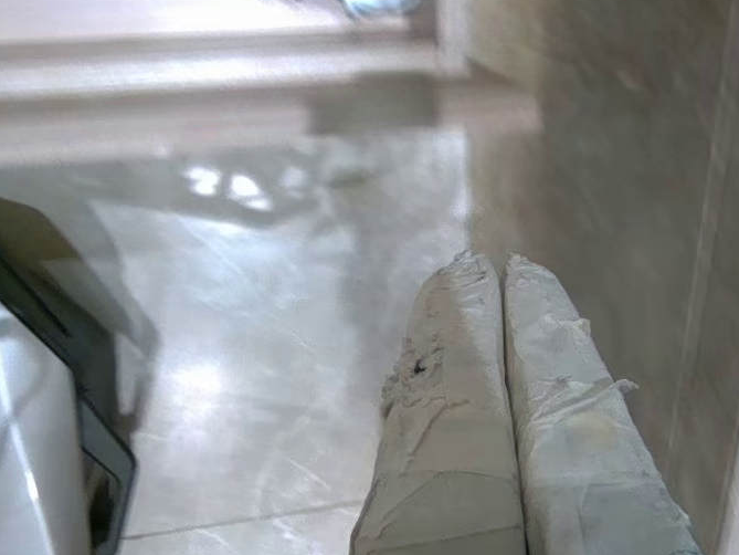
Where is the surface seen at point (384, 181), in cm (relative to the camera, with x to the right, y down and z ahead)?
(2.1, -11.5, 88.2)

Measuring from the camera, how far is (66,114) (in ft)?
1.744

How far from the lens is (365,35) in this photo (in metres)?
0.529

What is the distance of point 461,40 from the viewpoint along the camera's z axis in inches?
17.29

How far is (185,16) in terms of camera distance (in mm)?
517

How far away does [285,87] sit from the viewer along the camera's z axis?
0.535 meters

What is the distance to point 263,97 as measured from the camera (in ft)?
1.756

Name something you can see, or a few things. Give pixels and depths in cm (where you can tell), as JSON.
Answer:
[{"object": "glossy marble floor", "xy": [254, 385]}, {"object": "drawer", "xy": [88, 65], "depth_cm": 52.3}]

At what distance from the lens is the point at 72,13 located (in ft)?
1.675

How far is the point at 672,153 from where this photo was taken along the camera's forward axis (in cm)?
38.4

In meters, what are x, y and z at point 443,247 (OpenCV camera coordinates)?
(0.094, -0.037, 0.892)
